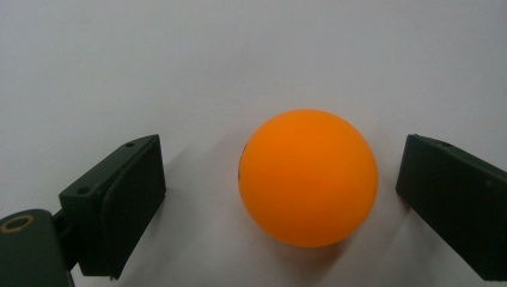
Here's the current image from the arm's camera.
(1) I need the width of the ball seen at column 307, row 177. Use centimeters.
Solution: 3.7
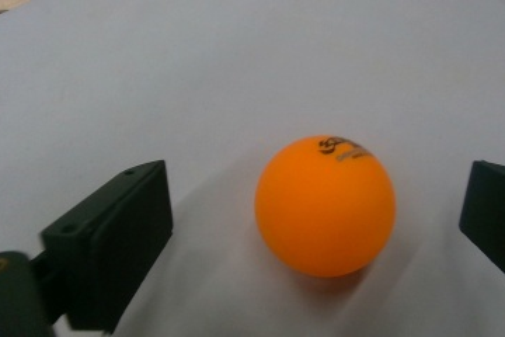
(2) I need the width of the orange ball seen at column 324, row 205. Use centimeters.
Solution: 3.8
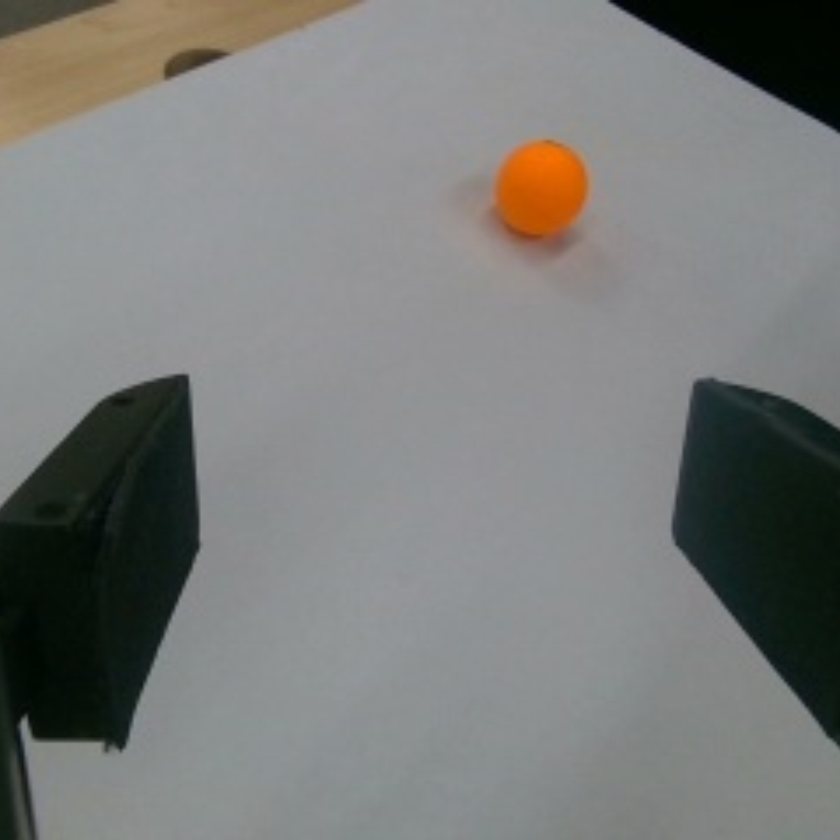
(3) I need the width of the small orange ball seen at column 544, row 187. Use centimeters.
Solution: 3.6
